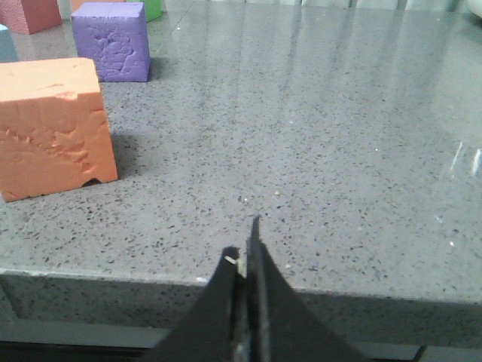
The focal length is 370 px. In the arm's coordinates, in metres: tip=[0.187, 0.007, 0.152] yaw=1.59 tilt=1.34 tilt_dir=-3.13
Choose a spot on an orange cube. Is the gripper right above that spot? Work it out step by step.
Orange cube: at (56, 143)
Spot straight below the gripper: (248, 359)
Gap right in the picture ≈ -0.103 m
Gap up in the picture ≈ 0.099 m
Picture right, in the arm's axes = (cos(yaw), sin(yaw)) = (cos(1.59), sin(1.59)) = (-0.019, 1.000)
Picture up, in the arm's axes = (-sin(yaw), cos(yaw)) = (-1.000, -0.019)
Move = gap right × picture right + gap up × picture up = -0.103 × (-0.019, 1.000) + 0.099 × (-1.000, -0.019) = (-0.097, -0.105) m
Goal = tip + move = (0.187, 0.007) + (-0.097, -0.105) = (0.090, -0.098) m
Length of the move = √((-0.097)² + (-0.105)²) = 0.143 m
Lined up (within 0.02 m)? 0.143 ≥ 0.02, so no
